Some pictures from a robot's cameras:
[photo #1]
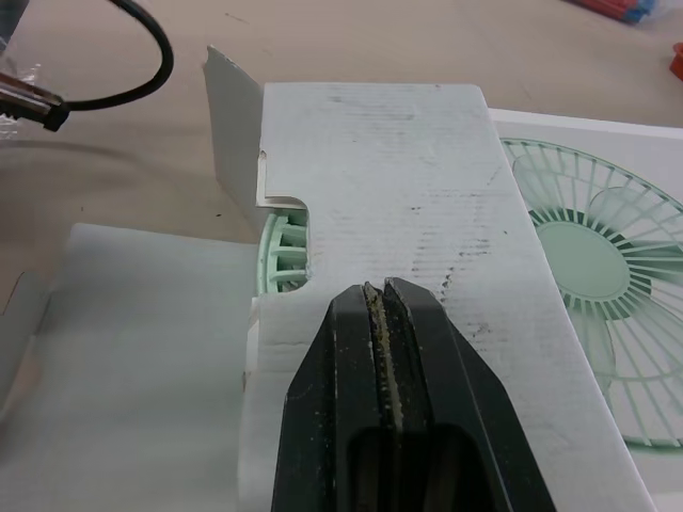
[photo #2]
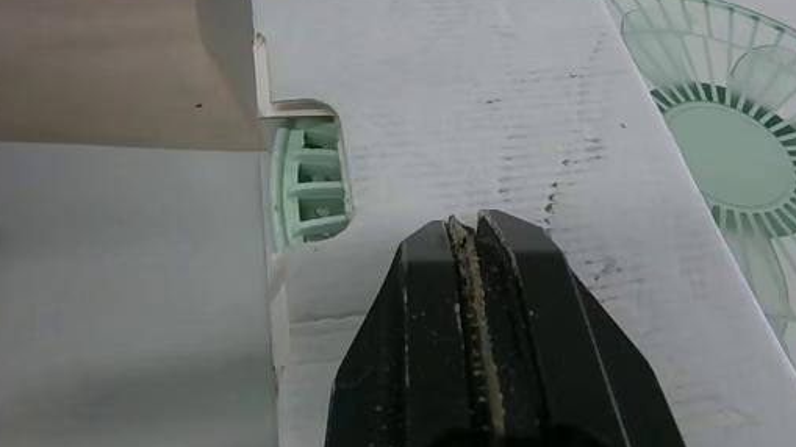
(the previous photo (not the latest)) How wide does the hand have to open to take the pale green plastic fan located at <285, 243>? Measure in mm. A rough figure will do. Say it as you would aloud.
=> thirteen millimetres
